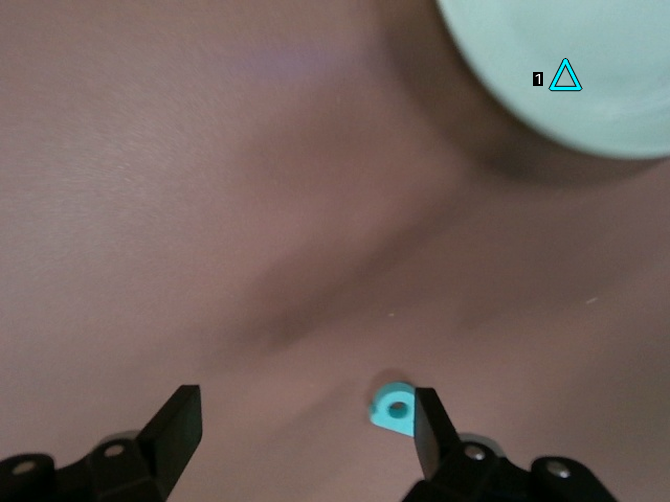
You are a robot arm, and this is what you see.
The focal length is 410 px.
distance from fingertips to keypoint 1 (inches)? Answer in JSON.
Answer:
{"result_in": 6.8}
